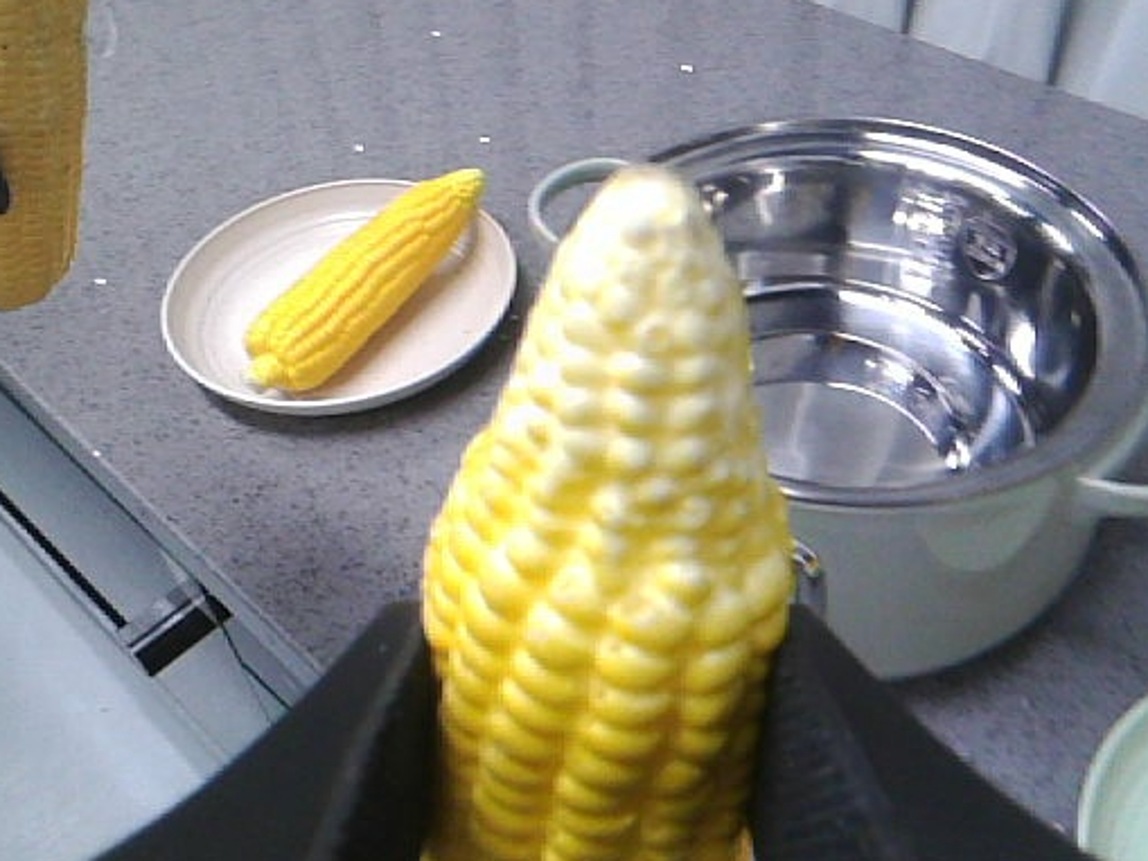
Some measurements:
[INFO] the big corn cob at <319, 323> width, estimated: 4.7 cm
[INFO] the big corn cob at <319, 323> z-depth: 58.9 cm
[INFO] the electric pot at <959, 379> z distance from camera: 51.7 cm
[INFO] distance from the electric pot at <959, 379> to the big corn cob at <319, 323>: 32.2 cm
